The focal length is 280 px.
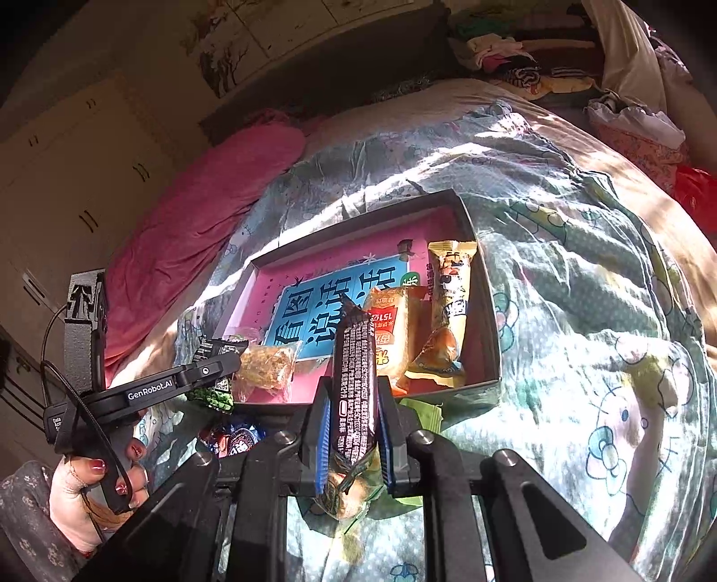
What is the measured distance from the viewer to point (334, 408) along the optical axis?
0.098 metres

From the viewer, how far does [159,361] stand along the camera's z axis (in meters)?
0.427

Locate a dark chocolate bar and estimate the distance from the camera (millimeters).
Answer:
(353, 384), 103 millimeters

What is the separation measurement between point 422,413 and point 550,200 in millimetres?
271

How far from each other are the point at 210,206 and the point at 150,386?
704 mm

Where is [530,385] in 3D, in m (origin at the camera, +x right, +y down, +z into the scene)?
(0.116, 0.048, 0.151)

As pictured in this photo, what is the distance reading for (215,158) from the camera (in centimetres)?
71.7

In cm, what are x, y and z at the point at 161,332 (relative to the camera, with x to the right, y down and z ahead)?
(-43.9, 4.3, 51.3)

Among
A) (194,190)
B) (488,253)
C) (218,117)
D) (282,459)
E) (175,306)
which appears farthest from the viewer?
(218,117)

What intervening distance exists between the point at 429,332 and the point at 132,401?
0.710ft

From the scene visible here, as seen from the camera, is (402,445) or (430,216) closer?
(402,445)

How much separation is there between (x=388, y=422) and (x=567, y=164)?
0.412 meters

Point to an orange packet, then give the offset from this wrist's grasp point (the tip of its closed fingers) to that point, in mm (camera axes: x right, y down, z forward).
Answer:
[395,340], offset (27, -18, 61)

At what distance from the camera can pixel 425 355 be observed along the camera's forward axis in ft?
0.567

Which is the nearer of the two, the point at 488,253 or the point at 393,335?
the point at 393,335

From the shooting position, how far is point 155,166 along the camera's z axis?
1.901 meters

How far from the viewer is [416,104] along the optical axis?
2.792 ft

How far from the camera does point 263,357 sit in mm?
238

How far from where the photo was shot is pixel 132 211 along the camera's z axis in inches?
70.98
